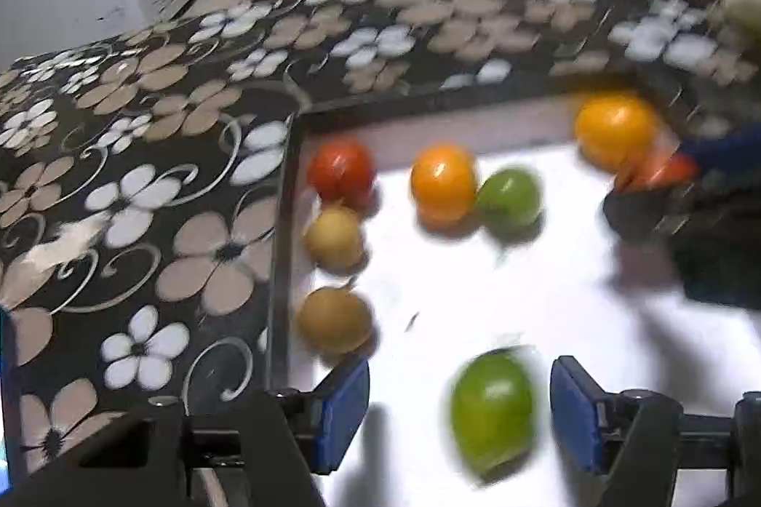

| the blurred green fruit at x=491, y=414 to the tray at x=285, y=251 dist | 10cm |
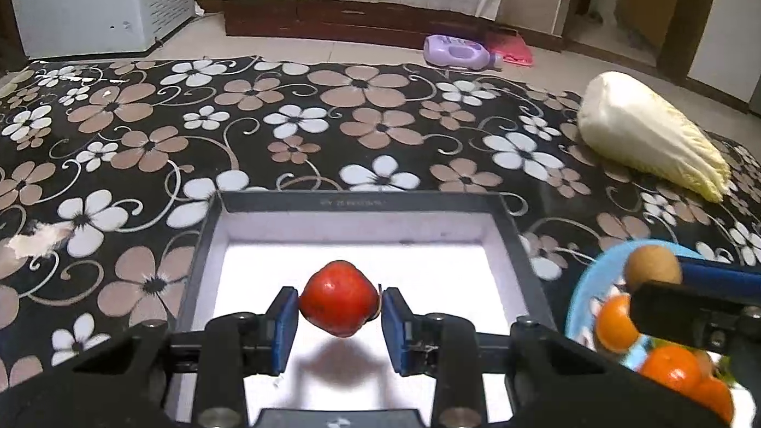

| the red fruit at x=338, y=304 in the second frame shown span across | 3cm |
